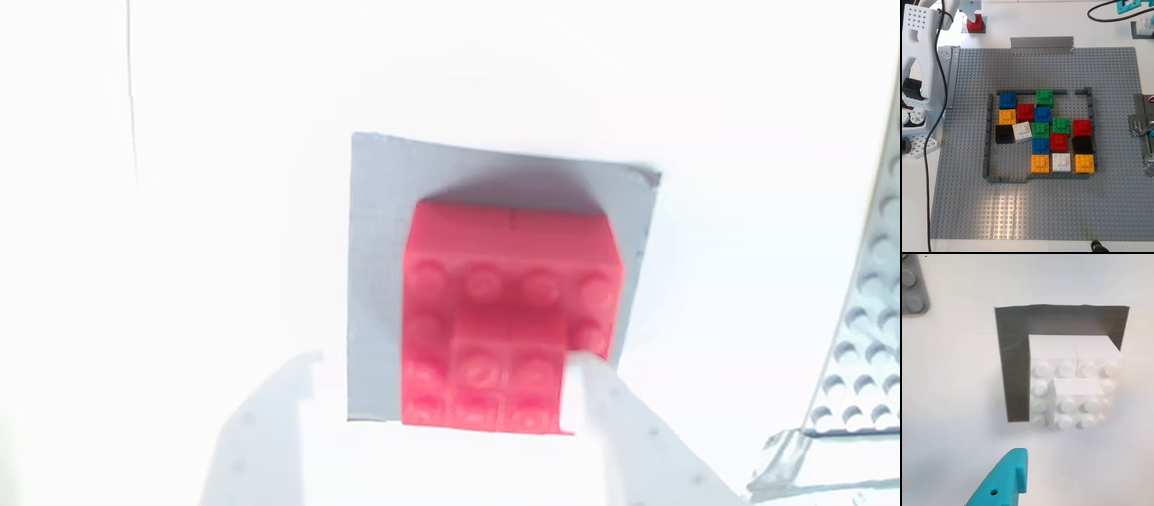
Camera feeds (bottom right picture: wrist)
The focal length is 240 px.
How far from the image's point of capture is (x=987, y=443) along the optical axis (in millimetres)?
121

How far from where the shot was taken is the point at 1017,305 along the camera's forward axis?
0.278 ft

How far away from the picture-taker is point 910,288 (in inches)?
3.11

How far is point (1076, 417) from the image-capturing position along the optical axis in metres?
0.078

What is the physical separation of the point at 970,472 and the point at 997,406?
0.166 feet

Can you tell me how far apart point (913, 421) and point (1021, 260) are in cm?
8.3

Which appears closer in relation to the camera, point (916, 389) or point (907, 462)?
point (916, 389)

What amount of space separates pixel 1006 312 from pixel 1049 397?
0.111 feet

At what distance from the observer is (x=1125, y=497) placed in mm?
155

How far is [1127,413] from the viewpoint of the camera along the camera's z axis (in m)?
0.114

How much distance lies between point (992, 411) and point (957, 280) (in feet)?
0.183

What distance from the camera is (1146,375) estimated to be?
4.04 inches

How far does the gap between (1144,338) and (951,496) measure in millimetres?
138

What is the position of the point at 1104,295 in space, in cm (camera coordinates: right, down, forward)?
(2.7, -3.0, 8.4)

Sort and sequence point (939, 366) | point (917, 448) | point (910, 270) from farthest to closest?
point (917, 448) > point (939, 366) > point (910, 270)

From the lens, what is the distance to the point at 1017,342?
92 millimetres

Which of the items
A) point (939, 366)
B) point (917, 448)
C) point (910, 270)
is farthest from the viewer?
point (917, 448)

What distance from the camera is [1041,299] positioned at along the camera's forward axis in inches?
3.31

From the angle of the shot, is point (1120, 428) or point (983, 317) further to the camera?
point (1120, 428)

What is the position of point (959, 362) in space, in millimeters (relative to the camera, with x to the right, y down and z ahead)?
(-27, -7, 96)

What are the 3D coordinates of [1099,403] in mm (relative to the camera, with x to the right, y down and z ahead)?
(23, 8, 75)

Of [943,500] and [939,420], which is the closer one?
[939,420]
